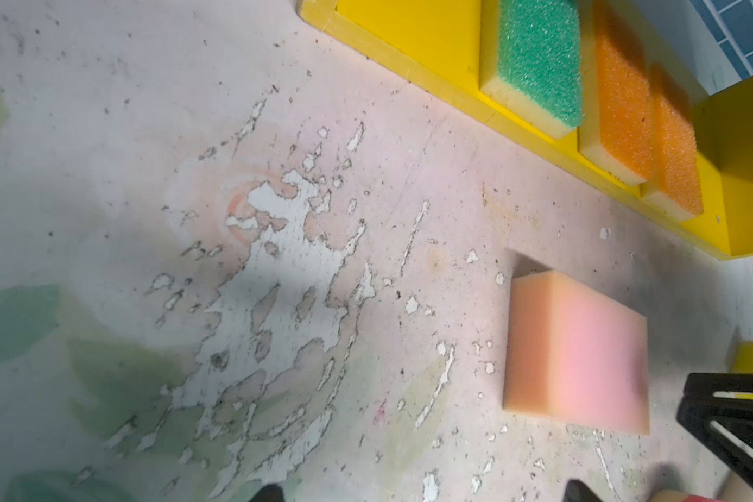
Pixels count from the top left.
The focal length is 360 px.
Q: Is the orange-topped sponge @ (622,94) outside the sphere of radius 70 centimetres centered on the gripper fingertips? True or false?
A: False
Q: Gripper needs clearance from the green-topped sponge @ (533,26). Right or left?
A: Left
